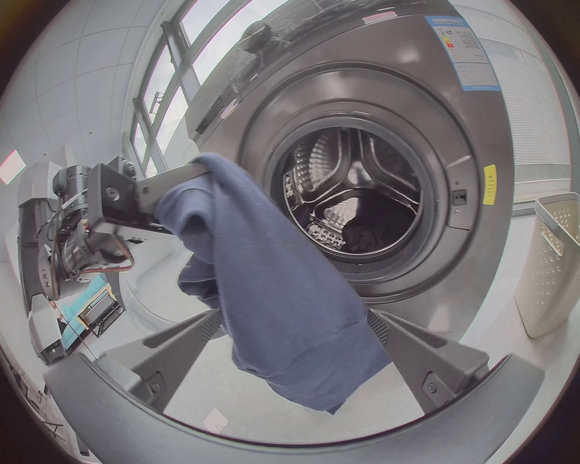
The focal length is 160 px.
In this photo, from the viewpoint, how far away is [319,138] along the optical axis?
0.486m

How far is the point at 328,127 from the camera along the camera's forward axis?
193 millimetres

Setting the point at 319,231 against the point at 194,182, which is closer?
the point at 194,182

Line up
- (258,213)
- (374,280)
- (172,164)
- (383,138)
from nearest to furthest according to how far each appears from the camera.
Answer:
(258,213), (383,138), (374,280), (172,164)

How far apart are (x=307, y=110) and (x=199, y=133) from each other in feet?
0.908

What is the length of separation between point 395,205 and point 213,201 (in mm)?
523

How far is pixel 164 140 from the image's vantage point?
1626 millimetres

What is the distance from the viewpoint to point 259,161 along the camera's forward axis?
0.949ft

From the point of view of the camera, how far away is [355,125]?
6.89 inches

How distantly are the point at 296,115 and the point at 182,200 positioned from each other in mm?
214

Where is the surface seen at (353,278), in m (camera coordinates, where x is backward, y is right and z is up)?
(-0.321, 0.138, -0.103)

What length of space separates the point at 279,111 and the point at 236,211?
0.693ft

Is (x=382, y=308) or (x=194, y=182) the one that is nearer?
(x=194, y=182)

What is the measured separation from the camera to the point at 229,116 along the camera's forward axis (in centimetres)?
25.2

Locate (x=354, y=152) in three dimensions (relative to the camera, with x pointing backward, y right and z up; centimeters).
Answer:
(-43.1, 19.6, 24.2)

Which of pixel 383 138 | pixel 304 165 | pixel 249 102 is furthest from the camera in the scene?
pixel 304 165

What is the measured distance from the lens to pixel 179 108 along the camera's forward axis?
3.944 feet

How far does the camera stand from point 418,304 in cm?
25.8

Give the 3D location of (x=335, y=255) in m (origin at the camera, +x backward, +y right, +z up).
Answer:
(-0.391, 0.115, -0.061)

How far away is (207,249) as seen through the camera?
99mm

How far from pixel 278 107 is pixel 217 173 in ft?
0.612

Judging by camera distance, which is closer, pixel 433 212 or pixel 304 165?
pixel 433 212

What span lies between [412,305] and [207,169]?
42.2 cm
